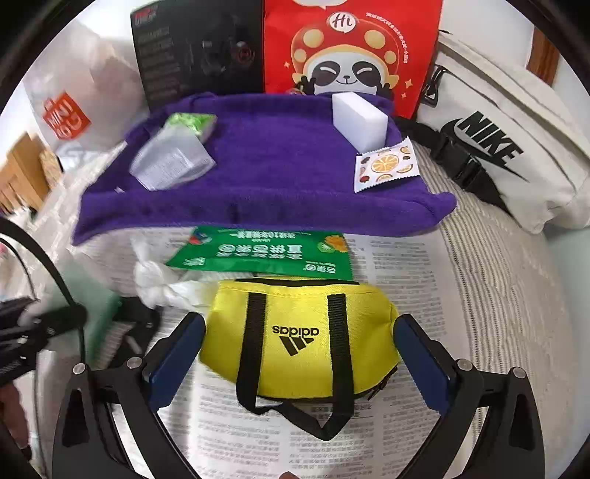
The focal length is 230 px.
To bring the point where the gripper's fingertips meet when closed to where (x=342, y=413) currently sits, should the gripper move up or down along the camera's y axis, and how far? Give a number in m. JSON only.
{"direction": "down", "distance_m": 0.043}

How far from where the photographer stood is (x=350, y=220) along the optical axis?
0.17m

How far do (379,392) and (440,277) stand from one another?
4.06 inches

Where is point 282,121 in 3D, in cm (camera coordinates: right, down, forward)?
(-2.4, -17.5, 27.2)

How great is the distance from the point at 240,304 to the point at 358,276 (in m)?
0.09

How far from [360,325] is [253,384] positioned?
6.2 cm

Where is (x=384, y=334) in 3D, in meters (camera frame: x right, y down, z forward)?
(0.044, 0.044, 0.107)

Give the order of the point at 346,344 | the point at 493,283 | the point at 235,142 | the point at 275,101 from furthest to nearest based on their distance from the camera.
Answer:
the point at 275,101 → the point at 235,142 → the point at 493,283 → the point at 346,344

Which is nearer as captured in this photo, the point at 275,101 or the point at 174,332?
the point at 174,332

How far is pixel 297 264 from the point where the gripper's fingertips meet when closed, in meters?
0.03

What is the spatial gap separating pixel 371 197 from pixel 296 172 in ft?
0.30

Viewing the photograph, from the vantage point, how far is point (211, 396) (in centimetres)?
11.2

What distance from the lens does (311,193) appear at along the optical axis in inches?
6.03

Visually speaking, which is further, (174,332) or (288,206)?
(288,206)

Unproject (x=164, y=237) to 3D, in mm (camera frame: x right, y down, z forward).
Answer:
(-119, -12, 174)

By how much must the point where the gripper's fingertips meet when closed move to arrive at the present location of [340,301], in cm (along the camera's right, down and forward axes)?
(2.0, -1.0, -1.5)

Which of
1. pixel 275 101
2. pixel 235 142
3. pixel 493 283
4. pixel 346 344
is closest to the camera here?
pixel 346 344

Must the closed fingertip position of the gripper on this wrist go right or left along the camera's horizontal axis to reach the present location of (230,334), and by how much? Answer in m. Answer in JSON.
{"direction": "left", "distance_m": 0.036}

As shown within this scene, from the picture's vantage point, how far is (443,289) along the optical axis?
0.15 m

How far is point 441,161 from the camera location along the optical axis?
24.8 centimetres

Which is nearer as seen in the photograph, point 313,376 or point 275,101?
point 313,376

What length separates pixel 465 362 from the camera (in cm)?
6.2

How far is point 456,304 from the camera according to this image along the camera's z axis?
146 millimetres

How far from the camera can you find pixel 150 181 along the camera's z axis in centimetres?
18.6

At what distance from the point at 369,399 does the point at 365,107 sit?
0.883 ft

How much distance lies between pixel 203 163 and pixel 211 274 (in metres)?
0.13

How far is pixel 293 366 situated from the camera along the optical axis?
100 millimetres
